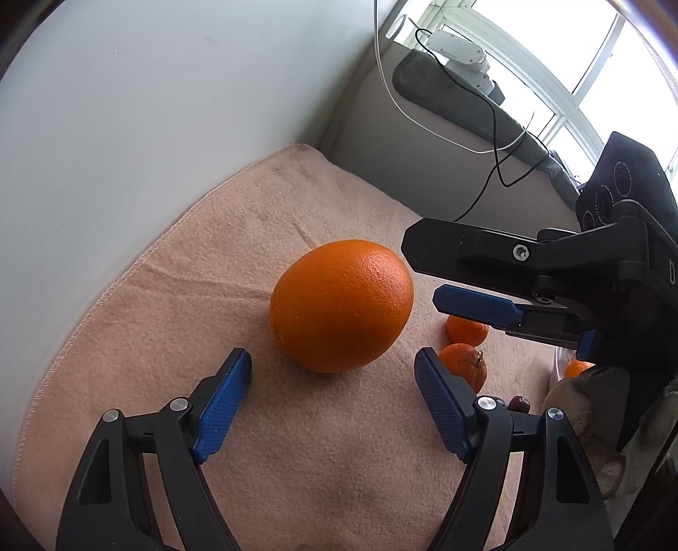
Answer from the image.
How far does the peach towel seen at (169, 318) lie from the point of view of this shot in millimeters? 112 mm or so.
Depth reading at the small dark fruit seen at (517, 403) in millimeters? It's about 166 mm away.
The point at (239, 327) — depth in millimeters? Roughly 130 mm from the viewpoint.
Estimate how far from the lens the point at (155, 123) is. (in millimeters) Estimated at 77 mm.
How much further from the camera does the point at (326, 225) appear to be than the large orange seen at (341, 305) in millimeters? That's about 106 mm.
